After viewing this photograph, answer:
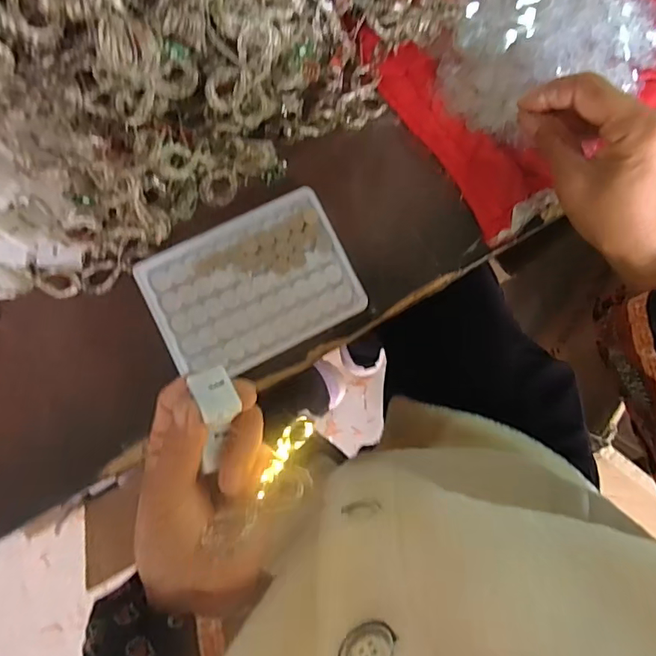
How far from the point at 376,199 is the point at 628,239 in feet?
0.57

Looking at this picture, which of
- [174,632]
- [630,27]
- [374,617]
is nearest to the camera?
[374,617]

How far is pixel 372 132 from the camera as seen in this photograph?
0.35 metres

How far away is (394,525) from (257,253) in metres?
0.19

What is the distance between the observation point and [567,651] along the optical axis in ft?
0.59

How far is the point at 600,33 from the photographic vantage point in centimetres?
32.0

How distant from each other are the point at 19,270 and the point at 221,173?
14.6 cm

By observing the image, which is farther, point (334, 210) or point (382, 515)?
point (334, 210)

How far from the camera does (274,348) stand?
13.86 inches

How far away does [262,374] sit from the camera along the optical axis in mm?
356

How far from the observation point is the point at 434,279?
352 millimetres

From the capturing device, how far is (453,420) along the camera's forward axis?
1.471 feet

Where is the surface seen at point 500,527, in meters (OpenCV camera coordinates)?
(0.084, 0.093, 0.239)

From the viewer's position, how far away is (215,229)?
35.4 cm

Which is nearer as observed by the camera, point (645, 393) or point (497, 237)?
point (645, 393)

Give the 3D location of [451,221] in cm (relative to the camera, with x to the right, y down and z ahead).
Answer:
(9.2, -7.9, 34.9)

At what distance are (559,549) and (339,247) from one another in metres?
0.22

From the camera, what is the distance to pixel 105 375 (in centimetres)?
37.4

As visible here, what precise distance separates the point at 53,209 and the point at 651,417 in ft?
1.34

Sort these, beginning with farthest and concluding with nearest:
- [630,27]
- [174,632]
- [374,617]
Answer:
[630,27], [174,632], [374,617]

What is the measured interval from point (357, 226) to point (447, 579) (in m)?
0.23

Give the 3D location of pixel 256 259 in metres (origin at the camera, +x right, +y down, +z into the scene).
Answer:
(-0.046, -0.049, 0.347)

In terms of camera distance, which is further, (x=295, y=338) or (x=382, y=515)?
(x=295, y=338)
